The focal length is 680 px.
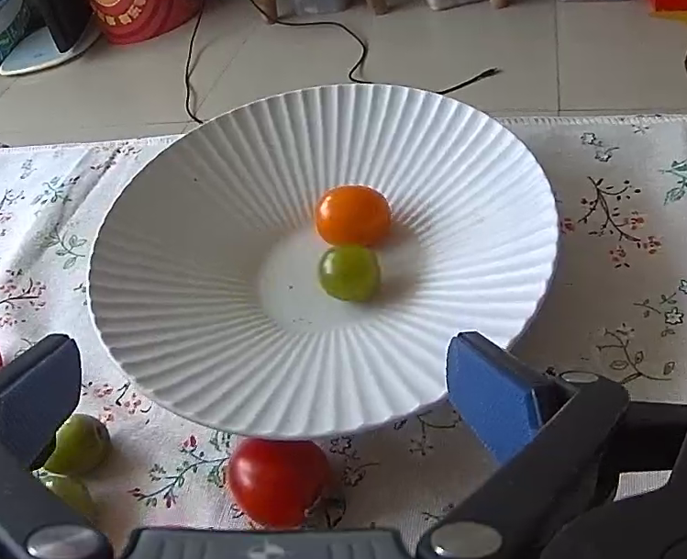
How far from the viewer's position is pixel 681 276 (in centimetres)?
28.2

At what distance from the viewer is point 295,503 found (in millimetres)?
231

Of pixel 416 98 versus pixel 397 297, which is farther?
pixel 416 98

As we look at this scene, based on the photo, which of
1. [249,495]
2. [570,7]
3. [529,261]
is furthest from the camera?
[570,7]

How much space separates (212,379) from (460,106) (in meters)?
0.18

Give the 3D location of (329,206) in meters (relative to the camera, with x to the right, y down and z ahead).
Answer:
(-0.006, -0.034, 0.313)

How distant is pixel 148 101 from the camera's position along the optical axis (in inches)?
45.65

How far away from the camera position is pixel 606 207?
32.1cm

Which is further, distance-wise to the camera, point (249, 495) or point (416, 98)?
point (416, 98)

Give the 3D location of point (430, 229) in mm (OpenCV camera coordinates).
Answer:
(41, -23, 319)

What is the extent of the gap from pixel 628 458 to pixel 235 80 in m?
1.14

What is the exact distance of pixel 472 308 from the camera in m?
0.27

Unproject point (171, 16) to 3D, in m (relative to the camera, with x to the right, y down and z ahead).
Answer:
(-0.352, -0.542, 1.311)

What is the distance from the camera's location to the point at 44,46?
1416 mm

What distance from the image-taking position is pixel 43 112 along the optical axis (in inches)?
48.80

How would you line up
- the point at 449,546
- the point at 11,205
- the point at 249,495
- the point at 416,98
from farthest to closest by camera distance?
the point at 11,205 → the point at 416,98 → the point at 249,495 → the point at 449,546

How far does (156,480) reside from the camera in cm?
27.0

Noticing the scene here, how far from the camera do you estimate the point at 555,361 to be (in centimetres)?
27.3

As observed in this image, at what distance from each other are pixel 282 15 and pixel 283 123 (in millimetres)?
989

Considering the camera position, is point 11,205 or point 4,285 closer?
point 4,285

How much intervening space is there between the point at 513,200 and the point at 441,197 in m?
0.04

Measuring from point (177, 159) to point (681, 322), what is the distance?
0.26m

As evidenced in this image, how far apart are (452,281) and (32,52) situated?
1460 mm
